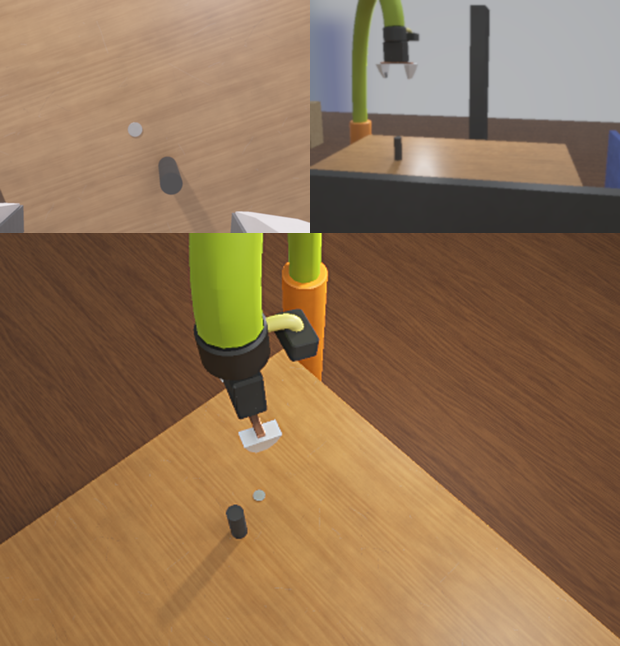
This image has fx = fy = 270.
depth at the cylinder at (169, 176) - 0.29m
the coin at (134, 129) camera depth - 0.35m
the surface at (127, 124) depth value - 0.35m
the surface at (227, 96) distance from viewpoint - 0.35m
